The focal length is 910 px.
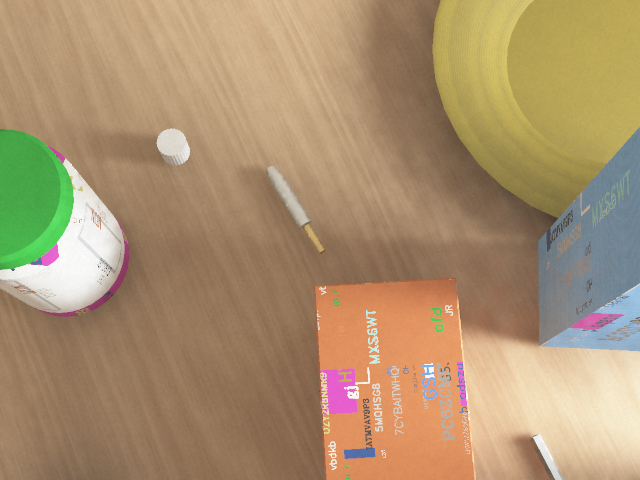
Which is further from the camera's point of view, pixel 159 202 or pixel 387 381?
pixel 159 202

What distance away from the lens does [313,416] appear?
468 mm

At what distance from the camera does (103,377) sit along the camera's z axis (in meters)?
0.474

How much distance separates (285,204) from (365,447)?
0.502 feet

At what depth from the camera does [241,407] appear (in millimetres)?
470

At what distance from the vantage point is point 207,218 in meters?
0.496

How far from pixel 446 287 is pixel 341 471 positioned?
0.094 meters

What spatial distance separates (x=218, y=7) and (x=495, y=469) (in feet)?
0.986

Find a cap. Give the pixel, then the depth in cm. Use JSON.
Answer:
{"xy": [173, 146], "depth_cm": 49.0}

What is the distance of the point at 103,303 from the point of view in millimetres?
477

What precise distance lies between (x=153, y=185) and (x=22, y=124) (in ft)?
0.276

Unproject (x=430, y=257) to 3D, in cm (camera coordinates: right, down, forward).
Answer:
(6.0, 0.9, 48.9)

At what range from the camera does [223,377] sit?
47.4cm

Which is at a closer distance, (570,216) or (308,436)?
(570,216)

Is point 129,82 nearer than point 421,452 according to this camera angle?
No

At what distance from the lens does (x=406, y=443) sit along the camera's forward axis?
15.40 inches

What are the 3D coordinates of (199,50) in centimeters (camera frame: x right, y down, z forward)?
(-6.9, -10.9, 52.1)

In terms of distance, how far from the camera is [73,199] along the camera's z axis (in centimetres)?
38.8
